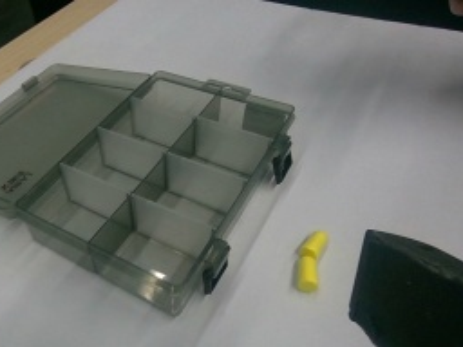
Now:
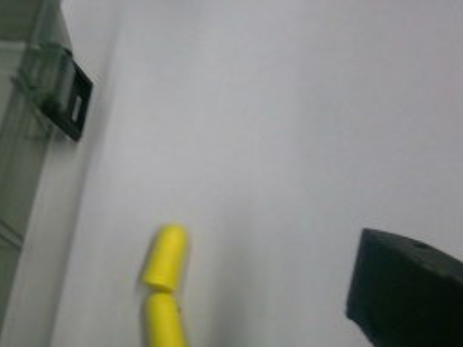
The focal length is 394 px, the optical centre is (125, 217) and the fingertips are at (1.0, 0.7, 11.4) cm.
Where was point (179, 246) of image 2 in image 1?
[323, 239]
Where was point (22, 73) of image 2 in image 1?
[273, 142]
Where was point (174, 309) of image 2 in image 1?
[315, 263]
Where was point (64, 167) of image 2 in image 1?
[265, 194]
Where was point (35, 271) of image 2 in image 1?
[239, 235]
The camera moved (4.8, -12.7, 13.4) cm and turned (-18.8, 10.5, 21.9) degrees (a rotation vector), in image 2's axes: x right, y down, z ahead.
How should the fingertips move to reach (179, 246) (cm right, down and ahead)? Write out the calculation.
Same point in image 1: (323, 239)
Lens distortion: small
Corrected for the turn = (323, 239) rotated by (18.8, -10.5, -21.9) degrees = (219, 50)
Disparity in y = 50 - 246 = -196 px
Pixels from centre = 50 - 217 = -167 px
Depth = (focal length * move down - pixels from centre * move ahead) / disparity = (394 * (-12.7) - (-167) * 13.4) / (-196) = (-5003.8 - (-2237.8)) / (-196) = -2766 / (-196) = 14.1 cm
Right of the camera = (x - centre x) * depth / focal length = (179 - 125) * 14.1 / 394 = 1.9 cm
Down from the camera = (y - centre y) * depth / focal length = (246 - 217) * 14.1 / 394 = 1.0 cm
Offset = (right, down, depth) - fingertips = (1.9, 1.0, 14.1) - (1.0, 0.7, 11.4) = (0.9, 0.3, 2.7) cm
Is that point where the fingertips would close? no
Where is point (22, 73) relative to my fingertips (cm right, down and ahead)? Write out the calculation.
Same point in image 1: (273, 142)
Lens distortion: small
Corrected for the turn = (273, 142) rotated by (18.8, -10.5, -21.9) degrees = (144, -40)
Disparity in x = 144 - 22 = 122 px
Pixels from centre = 144 - 125 = 19 px
Depth = (focal length * move right - pixels from centre * move ahead) / disparity = (394 * 4.8 - 19 * 13.4) / 122 = (1891.2 - 254.6) / 122 = 1636.6 / 122 = 13.4 cm
Right of the camera = (x - centre x) * depth / focal length = (22 - 125) * 13.4 / 394 = -3.5 cm
Down from the camera = (y - centre y) * depth / focal length = (73 - 217) * 13.4 / 394 = -4.9 cm
Offset = (right, down, depth) - fingertips = (-3.5, -4.9, 13.4) - (1.0, 0.7, 11.4) = (-4.5, -5.6, 2.0) cm
Is that point where the fingertips would close? no
